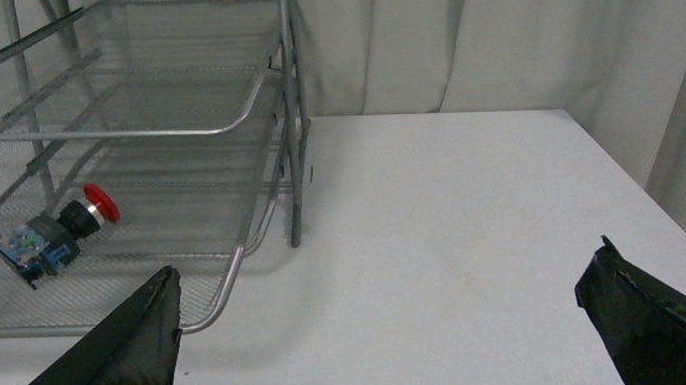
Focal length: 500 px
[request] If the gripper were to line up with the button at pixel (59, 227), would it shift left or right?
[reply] left
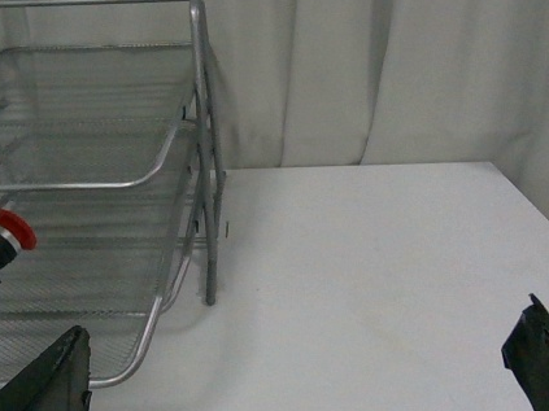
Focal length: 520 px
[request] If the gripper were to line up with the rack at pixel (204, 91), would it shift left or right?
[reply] left
